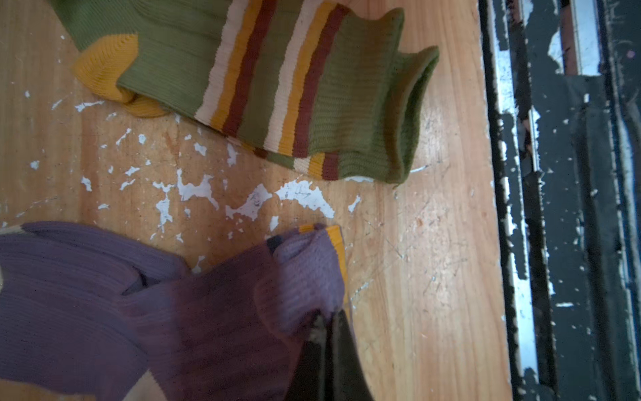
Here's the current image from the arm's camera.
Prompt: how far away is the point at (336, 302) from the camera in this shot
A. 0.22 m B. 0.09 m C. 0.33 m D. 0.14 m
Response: B

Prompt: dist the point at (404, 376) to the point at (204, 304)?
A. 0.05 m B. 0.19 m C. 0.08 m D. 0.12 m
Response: D

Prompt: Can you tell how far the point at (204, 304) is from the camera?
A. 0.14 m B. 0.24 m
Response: A

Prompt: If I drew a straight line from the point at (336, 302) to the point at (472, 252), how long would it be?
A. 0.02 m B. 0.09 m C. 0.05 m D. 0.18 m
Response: B

